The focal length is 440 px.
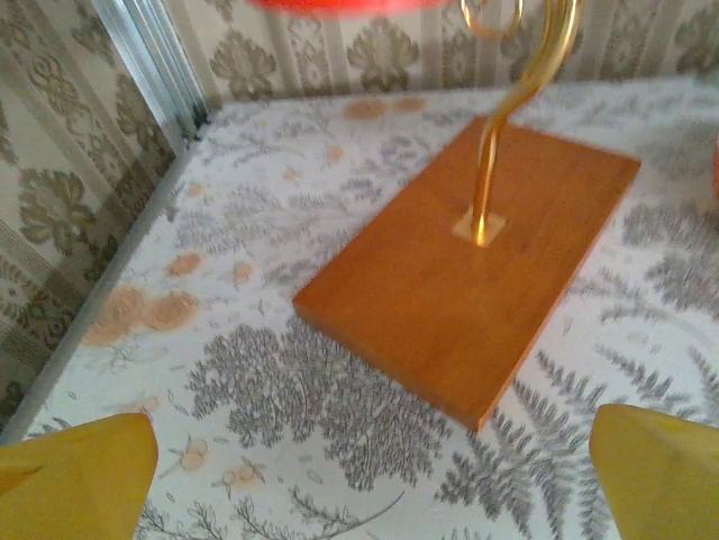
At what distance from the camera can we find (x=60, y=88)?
339mm

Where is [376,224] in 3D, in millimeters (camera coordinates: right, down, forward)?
(9, -29, 278)

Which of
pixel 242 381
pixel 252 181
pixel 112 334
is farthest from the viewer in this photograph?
pixel 252 181

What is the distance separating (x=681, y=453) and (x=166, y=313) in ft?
0.906

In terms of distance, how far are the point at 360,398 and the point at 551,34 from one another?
18.1cm

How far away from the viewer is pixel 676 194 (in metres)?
0.284

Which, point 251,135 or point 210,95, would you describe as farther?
point 210,95

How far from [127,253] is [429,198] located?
0.235 metres

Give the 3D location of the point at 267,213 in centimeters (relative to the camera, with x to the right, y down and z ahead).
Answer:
(-7.1, -4.3, 32.8)

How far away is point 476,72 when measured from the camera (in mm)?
412

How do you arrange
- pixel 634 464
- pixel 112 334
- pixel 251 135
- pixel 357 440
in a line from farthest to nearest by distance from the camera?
pixel 251 135 → pixel 112 334 → pixel 357 440 → pixel 634 464

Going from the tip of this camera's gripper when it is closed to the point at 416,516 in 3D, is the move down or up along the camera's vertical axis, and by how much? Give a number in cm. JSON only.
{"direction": "down", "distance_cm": 7.2}

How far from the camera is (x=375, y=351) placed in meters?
0.222

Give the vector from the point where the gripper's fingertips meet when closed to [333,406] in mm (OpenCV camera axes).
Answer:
(-17, 35, 131)

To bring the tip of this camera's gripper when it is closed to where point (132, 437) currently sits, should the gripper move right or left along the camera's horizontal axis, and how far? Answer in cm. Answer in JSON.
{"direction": "left", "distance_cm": 4.8}

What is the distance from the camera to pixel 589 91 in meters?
0.370

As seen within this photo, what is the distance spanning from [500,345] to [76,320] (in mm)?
291

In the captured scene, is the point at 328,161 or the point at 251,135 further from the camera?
the point at 251,135

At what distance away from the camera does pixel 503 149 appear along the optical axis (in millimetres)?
309

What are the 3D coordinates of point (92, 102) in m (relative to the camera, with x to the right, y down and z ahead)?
(-0.232, -0.143, 0.370)

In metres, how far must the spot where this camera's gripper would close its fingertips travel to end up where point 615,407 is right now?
0.049

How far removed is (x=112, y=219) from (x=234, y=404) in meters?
0.255

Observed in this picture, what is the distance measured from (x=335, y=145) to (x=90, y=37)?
22.6 cm

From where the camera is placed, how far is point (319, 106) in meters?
0.417

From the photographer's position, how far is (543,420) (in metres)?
0.205

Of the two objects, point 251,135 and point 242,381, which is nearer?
point 242,381

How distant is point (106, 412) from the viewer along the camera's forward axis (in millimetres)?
240
